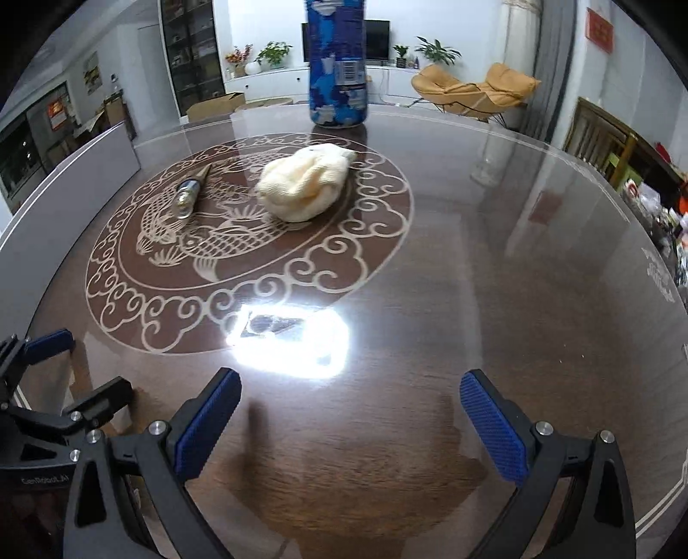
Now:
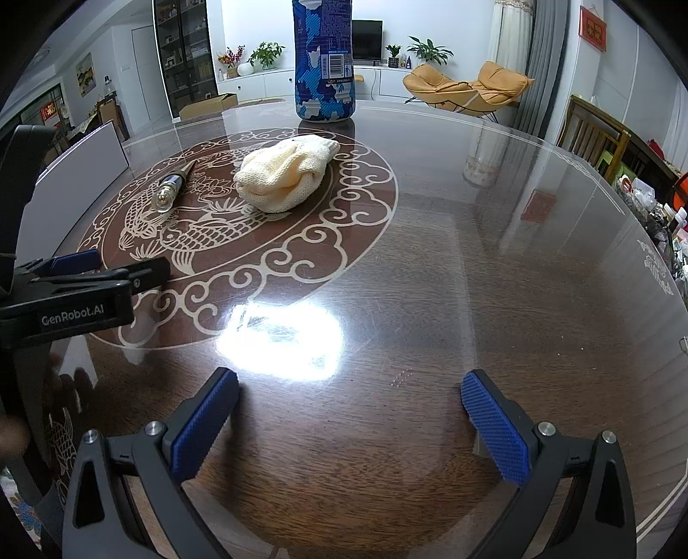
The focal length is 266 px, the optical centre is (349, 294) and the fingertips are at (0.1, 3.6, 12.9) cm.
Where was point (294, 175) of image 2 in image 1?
[315, 187]
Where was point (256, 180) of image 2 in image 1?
[278, 191]
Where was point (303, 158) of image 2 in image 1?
[324, 170]
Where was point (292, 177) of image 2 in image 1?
[313, 188]
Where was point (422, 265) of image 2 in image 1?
[434, 274]
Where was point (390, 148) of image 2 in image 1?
[402, 155]
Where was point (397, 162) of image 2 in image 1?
[411, 171]
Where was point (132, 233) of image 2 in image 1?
[150, 238]
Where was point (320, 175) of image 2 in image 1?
[340, 186]
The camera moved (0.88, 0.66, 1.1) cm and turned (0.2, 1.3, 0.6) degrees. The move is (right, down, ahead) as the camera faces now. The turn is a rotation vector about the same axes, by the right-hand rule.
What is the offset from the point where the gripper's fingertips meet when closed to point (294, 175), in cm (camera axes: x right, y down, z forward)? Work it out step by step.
Match in image 1: (315, 187)
Lens distortion: too large to triangulate
Depth ~ 18.0 cm
Right of the camera ~ -4.1 cm
Down from the camera ~ -8.8 cm
From the fingertips = (right, down, depth) - fingertips = (-4.1, -8.8, 18.0) - (0.1, 3.6, 12.9) = (-4.2, -12.4, 5.1) cm
Between the fingers? no
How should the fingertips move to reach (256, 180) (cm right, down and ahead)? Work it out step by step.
Match in image 1: (278, 191)
Lens distortion: too large to triangulate
Depth ~ 17.2 cm
Right of the camera ~ -6.8 cm
Down from the camera ~ -8.3 cm
From the fingertips = (right, down, depth) - fingertips = (-6.8, -8.3, 17.2) - (0.1, 3.6, 12.9) = (-6.9, -11.9, 4.3) cm
Between the fingers? no
